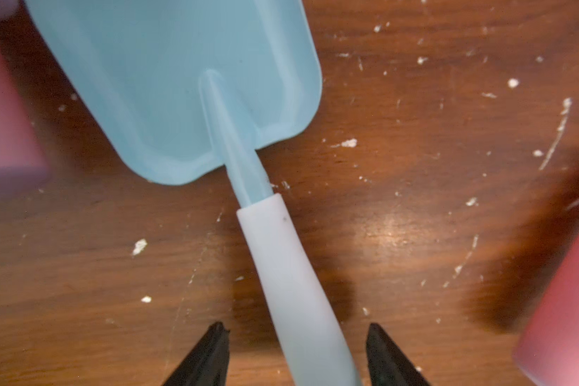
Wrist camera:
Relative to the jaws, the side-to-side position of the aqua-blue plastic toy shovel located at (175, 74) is 4.2 cm left.
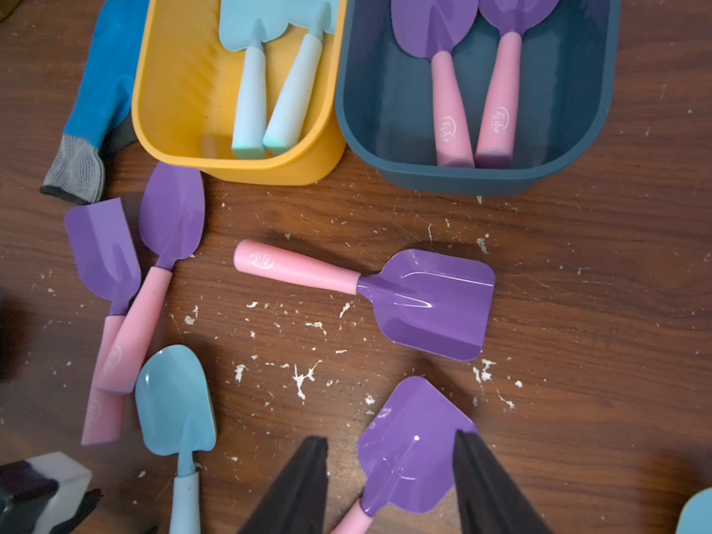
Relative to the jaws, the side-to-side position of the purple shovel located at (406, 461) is 2.2 cm right.
